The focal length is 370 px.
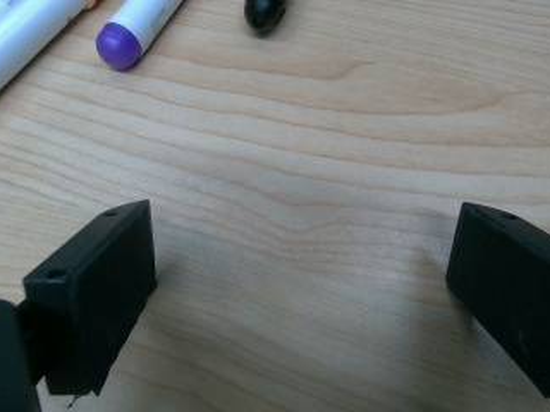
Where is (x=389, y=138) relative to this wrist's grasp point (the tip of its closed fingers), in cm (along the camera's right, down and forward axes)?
(3.2, -2.9, 1.2)

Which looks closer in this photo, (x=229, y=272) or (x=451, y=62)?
(x=229, y=272)

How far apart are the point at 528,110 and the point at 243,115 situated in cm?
10.0

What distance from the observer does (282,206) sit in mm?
112

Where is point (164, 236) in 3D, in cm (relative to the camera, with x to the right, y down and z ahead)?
(-3.2, 0.9, 10.7)

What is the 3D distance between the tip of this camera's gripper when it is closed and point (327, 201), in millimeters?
13

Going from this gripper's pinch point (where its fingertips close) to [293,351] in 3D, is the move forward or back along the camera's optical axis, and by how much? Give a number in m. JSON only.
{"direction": "back", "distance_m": 0.019}

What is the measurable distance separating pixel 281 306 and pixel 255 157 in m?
0.048

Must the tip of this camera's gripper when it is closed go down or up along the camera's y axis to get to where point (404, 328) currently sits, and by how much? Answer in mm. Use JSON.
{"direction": "down", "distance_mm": 25}

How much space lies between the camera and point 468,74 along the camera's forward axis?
13.9 cm

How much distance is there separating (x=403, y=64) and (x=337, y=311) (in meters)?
0.097

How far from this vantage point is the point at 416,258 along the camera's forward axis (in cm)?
10.6

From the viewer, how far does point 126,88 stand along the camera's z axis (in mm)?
133

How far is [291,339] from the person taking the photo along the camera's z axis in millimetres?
95

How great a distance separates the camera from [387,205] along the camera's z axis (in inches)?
4.47

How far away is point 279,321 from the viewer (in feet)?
0.318

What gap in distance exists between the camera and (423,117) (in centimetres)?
12.9

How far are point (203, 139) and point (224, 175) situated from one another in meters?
0.016

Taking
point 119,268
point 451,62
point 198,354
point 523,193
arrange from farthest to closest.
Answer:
point 451,62
point 523,193
point 198,354
point 119,268

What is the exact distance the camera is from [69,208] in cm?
11.1

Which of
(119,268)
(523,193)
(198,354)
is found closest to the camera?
(119,268)

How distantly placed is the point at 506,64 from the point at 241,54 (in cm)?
10.0

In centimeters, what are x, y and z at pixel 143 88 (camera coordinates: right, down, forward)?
(-4.8, -4.3, 13.3)

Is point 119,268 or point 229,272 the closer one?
point 119,268

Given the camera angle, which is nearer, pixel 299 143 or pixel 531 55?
pixel 299 143

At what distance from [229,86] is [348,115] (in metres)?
0.044

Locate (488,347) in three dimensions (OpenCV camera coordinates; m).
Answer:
(0.054, 0.036, 0.095)
